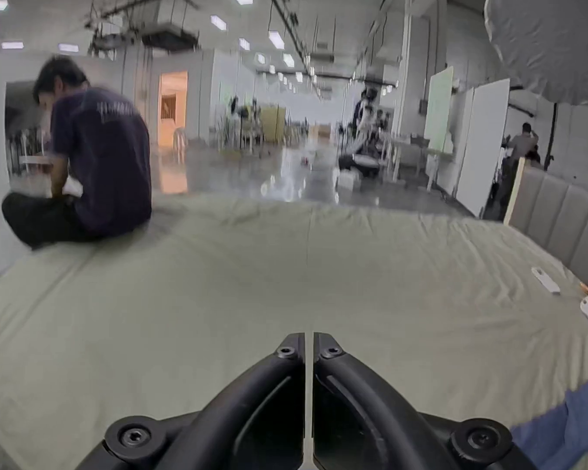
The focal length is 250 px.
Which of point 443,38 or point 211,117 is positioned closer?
point 443,38

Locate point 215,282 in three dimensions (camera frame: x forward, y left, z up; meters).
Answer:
(0.523, 0.172, -0.105)

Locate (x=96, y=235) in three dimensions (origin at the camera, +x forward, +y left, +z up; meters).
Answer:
(0.633, 0.631, -0.007)

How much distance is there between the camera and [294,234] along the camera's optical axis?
2.556 ft

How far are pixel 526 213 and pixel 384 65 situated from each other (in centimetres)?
694.7

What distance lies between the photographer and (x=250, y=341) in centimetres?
38.6

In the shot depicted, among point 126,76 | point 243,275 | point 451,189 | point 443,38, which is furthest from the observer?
point 126,76

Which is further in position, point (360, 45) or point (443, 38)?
point (360, 45)

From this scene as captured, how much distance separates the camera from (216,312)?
44.0 centimetres

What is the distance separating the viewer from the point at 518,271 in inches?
23.83

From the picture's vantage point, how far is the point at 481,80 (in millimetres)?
4525

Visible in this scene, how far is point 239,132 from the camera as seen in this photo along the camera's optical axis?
5.946 m

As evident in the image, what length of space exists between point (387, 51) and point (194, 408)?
799.5cm

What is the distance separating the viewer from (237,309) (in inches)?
17.87

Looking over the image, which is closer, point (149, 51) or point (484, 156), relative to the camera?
point (484, 156)

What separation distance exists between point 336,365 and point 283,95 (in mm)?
7734

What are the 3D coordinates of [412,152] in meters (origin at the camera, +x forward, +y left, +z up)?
(4.952, -2.647, 1.852)

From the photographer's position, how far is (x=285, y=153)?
18.791 feet

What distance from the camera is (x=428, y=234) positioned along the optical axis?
854 mm

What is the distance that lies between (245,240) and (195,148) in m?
6.341

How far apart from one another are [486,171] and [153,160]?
598.8 centimetres

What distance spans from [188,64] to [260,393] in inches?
315.16

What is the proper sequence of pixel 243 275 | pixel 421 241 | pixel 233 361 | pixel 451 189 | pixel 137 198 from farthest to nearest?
pixel 451 189, pixel 421 241, pixel 137 198, pixel 243 275, pixel 233 361
